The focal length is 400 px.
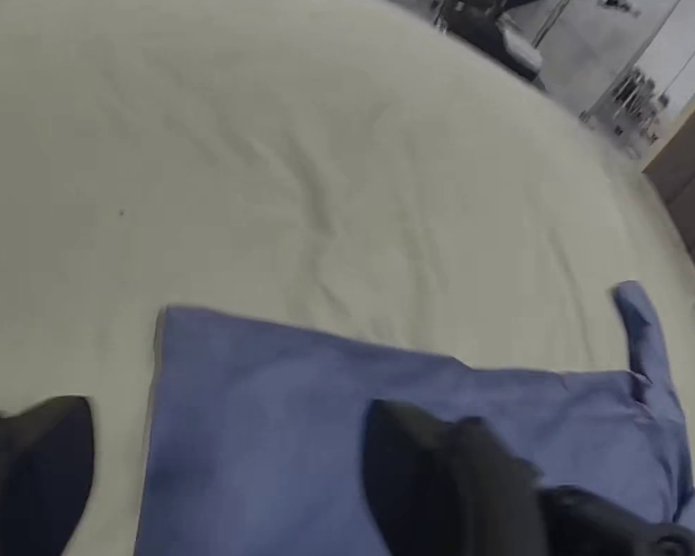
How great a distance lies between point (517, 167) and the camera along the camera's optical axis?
18.76 inches

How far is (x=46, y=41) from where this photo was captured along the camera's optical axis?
217 mm

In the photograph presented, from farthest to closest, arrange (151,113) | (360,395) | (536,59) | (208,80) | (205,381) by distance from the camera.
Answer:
(536,59), (208,80), (151,113), (360,395), (205,381)

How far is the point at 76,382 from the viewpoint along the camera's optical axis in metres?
0.135

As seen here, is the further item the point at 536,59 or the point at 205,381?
the point at 536,59

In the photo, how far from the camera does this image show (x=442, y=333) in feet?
0.840

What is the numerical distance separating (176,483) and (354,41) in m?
0.520

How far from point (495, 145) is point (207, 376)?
1.494 feet

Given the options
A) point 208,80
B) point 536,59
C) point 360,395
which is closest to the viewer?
point 360,395

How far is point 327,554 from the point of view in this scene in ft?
0.488

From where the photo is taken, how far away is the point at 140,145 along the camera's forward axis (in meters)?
0.213

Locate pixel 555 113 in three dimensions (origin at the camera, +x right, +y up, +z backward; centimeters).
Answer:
(50.3, 34.7, -81.1)

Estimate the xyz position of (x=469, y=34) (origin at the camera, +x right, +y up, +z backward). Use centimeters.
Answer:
(80.3, 136.1, -202.1)

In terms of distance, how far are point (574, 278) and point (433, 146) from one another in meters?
0.209

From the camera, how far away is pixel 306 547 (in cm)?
14.7

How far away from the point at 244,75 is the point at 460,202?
222 millimetres

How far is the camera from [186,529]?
0.128 metres

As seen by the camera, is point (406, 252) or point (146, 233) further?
point (406, 252)

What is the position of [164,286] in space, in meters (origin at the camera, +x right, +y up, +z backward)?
(-0.087, -0.005, -0.177)

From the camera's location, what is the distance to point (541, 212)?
0.443 metres

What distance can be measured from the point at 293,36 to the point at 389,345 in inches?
14.24

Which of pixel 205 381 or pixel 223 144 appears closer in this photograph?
pixel 205 381

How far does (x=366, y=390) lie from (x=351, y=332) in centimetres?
3.5
